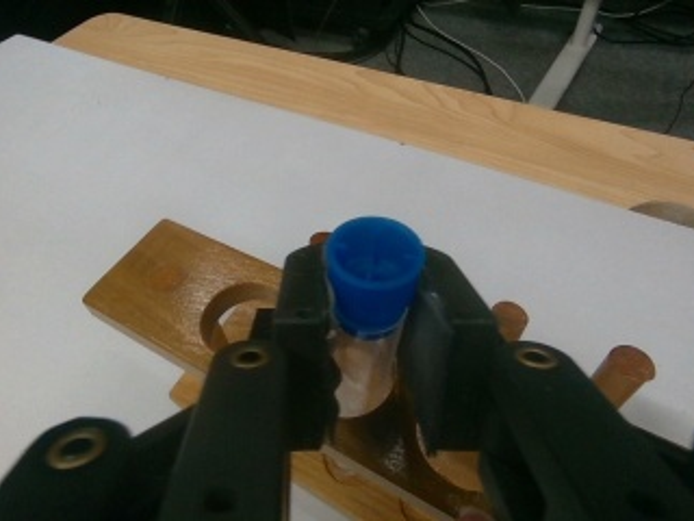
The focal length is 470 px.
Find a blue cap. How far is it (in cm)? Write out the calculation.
Location: (374, 248)
Endpoints: (375, 218), (375, 335)
Apparent size = 335 - 218 = 117 px
Real size ~ 2.1 cm
Distance = focal length * real size / apparent size = 470 * 2.1 / 117 = 8.4 cm
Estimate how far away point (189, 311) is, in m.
0.12
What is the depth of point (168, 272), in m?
0.13
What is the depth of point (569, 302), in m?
0.21
